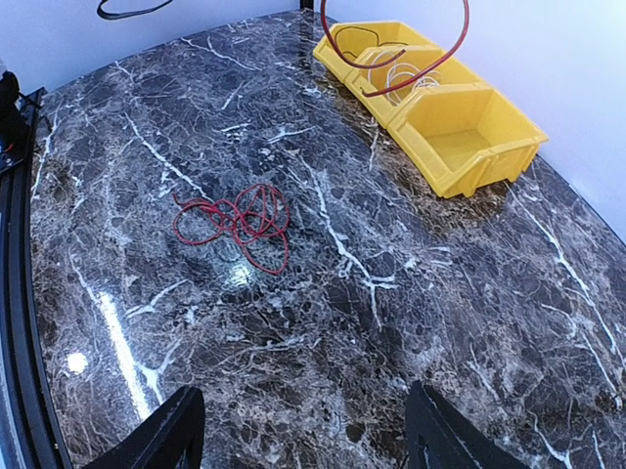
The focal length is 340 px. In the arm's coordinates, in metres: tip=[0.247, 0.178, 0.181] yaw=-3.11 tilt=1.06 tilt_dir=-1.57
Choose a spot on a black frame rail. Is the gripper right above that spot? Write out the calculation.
Black frame rail: at (24, 361)
Spot straight below the gripper: (297, 427)
Error right in the picture ~ -0.282 m
Error up in the picture ~ 0.025 m
Picture right, in the arm's axes = (cos(yaw), sin(yaw)) = (cos(-3.11), sin(-3.11)) = (-1.000, -0.032)
Picture up, in the arm's axes = (-sin(yaw), cos(yaw)) = (0.032, -1.000)
Move = error right * picture right + error up * picture up = -0.282 * (-1.000, -0.032) + 0.025 * (0.032, -1.000) = (0.283, -0.016) m
New position = tip + move = (0.247, 0.178) + (0.283, -0.016) = (0.530, 0.162) m
Distance to move = sqrt(0.283**2 + (-0.016)**2) = 0.283 m
Lined up (within 0.02 m)? 0.283 >= 0.02, so no
